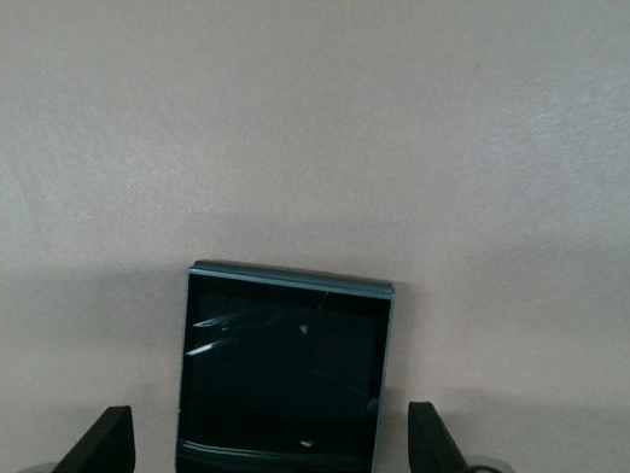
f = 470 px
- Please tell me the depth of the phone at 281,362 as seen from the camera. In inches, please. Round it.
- 6 inches
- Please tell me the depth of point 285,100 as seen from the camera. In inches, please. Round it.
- 7 inches
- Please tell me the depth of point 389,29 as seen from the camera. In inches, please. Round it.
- 6 inches
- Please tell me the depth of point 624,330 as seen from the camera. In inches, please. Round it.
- 6 inches
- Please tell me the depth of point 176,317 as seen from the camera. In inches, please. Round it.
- 7 inches
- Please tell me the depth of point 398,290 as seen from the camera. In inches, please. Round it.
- 6 inches
